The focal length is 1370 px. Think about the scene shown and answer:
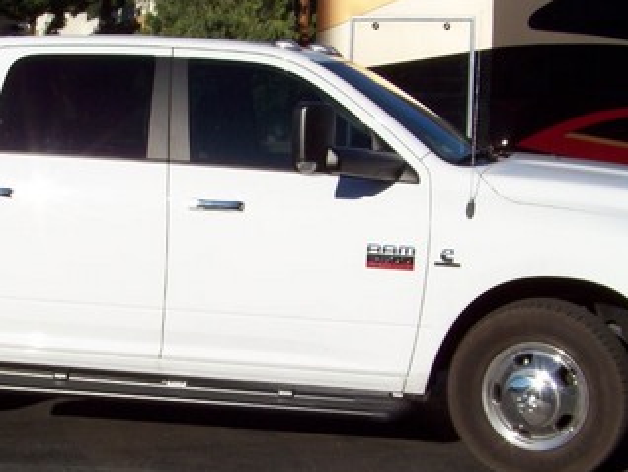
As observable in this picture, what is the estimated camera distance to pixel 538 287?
22.4ft

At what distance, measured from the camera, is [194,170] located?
6.80 meters

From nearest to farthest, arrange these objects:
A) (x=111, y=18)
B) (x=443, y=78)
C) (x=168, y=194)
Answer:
(x=168, y=194) → (x=443, y=78) → (x=111, y=18)

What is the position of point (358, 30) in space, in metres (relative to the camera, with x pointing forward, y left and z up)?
(14.50, -0.45, 2.13)

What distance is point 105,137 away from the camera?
6931 mm

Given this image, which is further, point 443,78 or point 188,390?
point 443,78

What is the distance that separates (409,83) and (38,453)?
8098 mm

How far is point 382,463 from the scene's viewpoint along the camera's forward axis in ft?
23.8

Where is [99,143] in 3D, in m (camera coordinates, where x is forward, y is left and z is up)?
(6.93, 1.09, 0.47)

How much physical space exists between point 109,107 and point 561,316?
8.10 ft

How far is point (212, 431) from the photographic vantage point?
25.4 feet

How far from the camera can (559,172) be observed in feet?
23.3

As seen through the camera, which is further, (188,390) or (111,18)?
(111,18)

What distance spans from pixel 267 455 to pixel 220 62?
2.09 m

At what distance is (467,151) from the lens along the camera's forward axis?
7.36m

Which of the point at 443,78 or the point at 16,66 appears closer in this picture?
the point at 16,66

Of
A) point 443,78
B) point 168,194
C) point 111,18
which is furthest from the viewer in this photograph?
point 111,18

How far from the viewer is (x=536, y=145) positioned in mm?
14871

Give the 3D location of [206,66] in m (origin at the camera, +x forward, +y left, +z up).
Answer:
(7.00, 0.55, 0.86)

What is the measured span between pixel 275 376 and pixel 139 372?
70 cm

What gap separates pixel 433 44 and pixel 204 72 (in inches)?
299

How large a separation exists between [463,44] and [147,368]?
8110 millimetres

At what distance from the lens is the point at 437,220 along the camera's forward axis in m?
6.73
